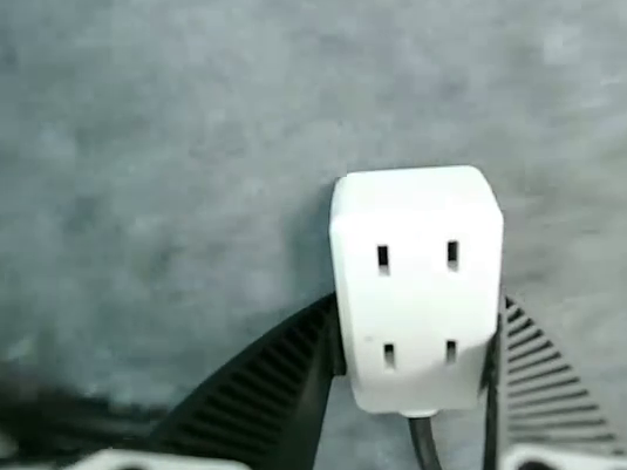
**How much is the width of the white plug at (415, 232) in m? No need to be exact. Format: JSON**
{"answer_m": 0.03}

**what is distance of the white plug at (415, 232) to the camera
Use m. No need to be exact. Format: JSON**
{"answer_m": 0.09}

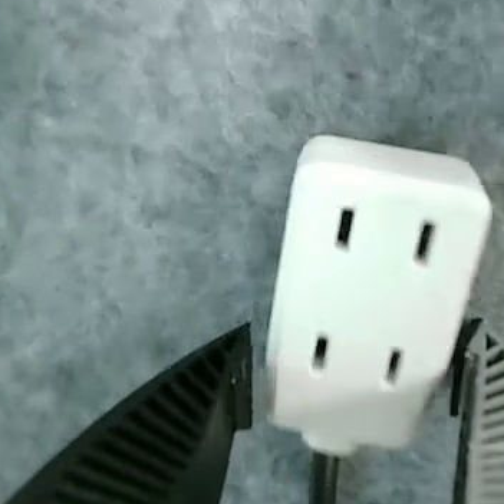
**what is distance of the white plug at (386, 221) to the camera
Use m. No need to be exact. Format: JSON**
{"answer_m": 0.10}

